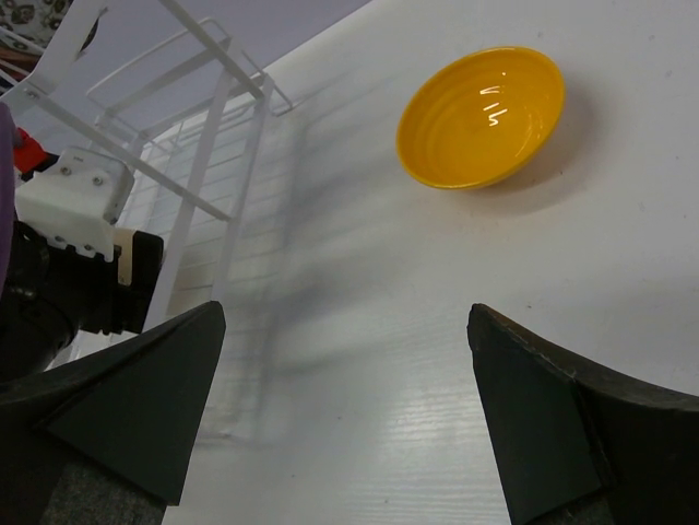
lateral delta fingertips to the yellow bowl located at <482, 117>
Right 10.6 cm.

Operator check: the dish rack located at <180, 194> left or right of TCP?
Left.

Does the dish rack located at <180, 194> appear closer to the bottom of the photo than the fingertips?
No.

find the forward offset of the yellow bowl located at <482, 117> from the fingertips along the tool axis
About 23.9 cm.

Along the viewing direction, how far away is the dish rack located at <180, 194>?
About 37.1 cm.

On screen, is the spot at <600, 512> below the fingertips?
Yes.

